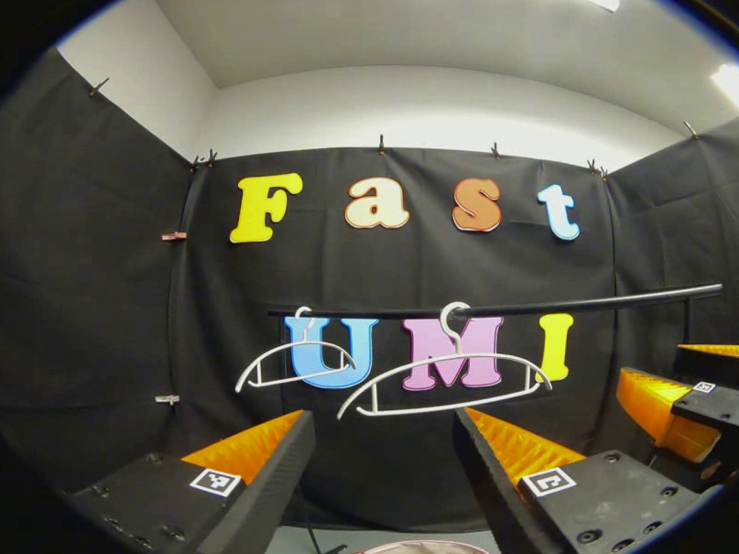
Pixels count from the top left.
Q1. The spot at <432, 455> and the spot at <579, 182>: which of them is farther from the lens?
A) the spot at <579, 182>
B) the spot at <432, 455>
A1. A) the spot at <579, 182>

Q2. If I'm looking through this camera, how far away is the spot at <372, 70>?
A) 85 centimetres
B) 47 centimetres
C) 155 centimetres
D) 282 centimetres
A2. C) 155 centimetres

Q3. Quick one: the spot at <234, 135> or the spot at <442, 401>, which is farther out from the camera?
A) the spot at <442, 401>
B) the spot at <234, 135>
A3. B) the spot at <234, 135>

Q4. I'd like the distance from the camera to the spot at <369, 214>.
A) 185 centimetres
B) 109 centimetres
A4. B) 109 centimetres

Q5. Work out how far the spot at <234, 135> is from the spot at <369, 214>.
A) 123 centimetres
B) 200 centimetres
C) 528 centimetres
D) 325 centimetres
A5. A) 123 centimetres

Q6. is the spot at <349, 502> further away than 35 centimetres from cam
A) Yes
B) No
A6. A) Yes

Q7. From the spot at <432, 455>, how far is the spot at <442, 401>?
A) 88 centimetres
B) 47 centimetres
C) 165 centimetres
D) 25 centimetres
A7. D) 25 centimetres

